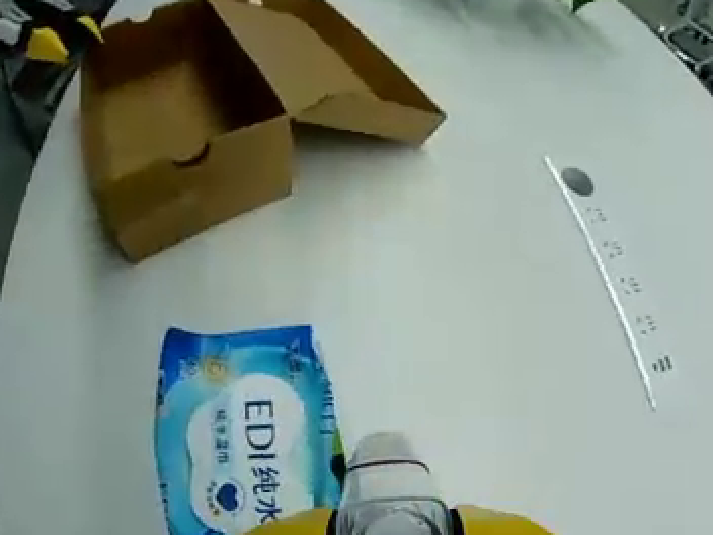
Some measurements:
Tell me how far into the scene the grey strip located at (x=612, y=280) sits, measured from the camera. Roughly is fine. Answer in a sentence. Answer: The grey strip located at (x=612, y=280) sits 0.35 metres from the camera.
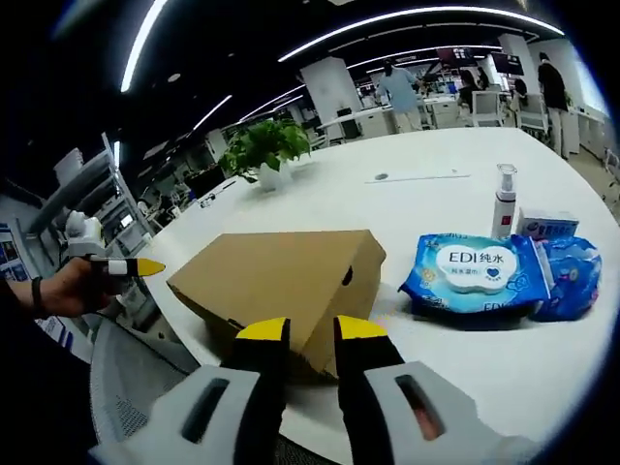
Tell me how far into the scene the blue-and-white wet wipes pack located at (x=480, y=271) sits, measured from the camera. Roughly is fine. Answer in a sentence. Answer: The blue-and-white wet wipes pack located at (x=480, y=271) sits 0.17 metres from the camera.
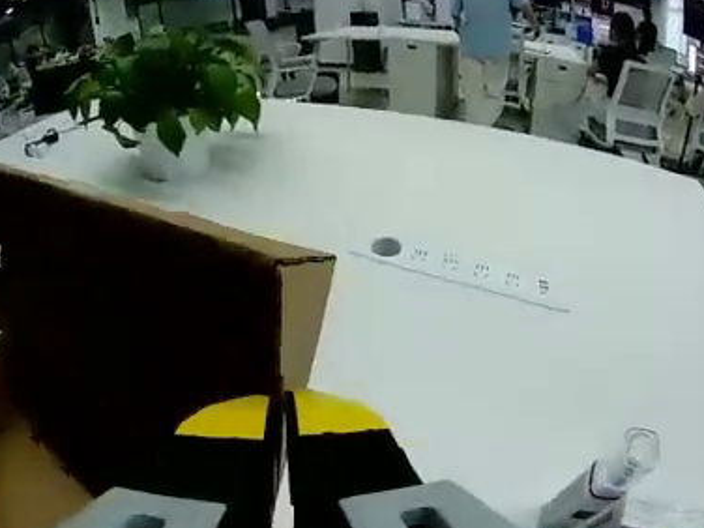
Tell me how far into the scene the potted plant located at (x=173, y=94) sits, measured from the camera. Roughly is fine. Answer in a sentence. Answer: The potted plant located at (x=173, y=94) sits 0.56 metres from the camera.
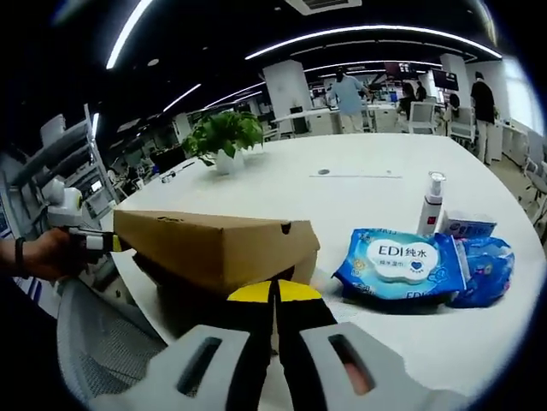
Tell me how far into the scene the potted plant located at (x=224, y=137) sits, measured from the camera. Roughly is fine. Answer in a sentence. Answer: The potted plant located at (x=224, y=137) sits 0.69 metres from the camera.
